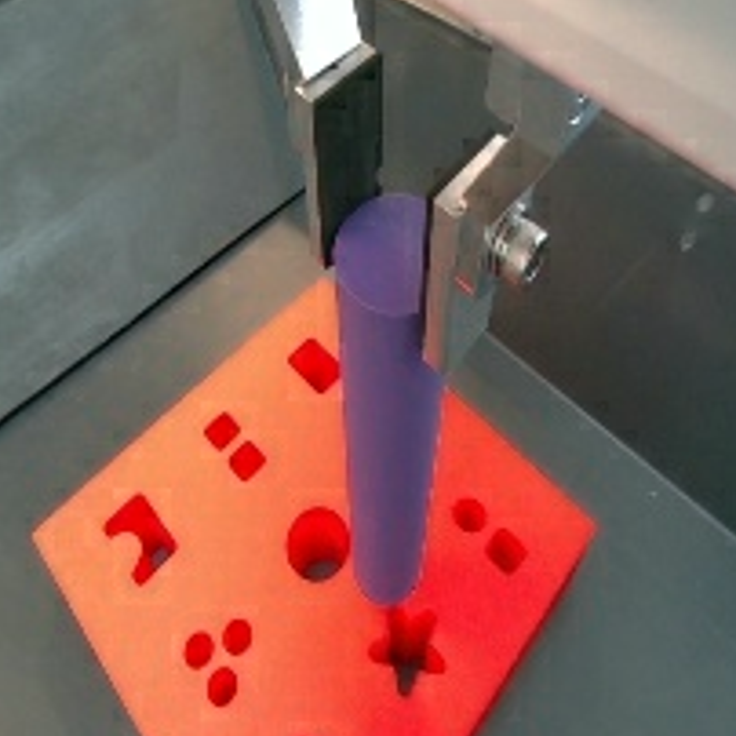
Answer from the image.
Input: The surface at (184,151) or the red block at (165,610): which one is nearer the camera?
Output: The red block at (165,610).
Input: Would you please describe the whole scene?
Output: A metal gripper holds a purple cylinder upright above a red-orange board. The board has holes of various shapes cut into it and rests on a grey surface, with dark grey panels behind it.
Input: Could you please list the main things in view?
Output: A metal gripper, a purple rod, a red-orange board with cutouts, and a grey surface are in view.
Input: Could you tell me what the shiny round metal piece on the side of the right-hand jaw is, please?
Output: It looks like the head of a metal bolt or screw.
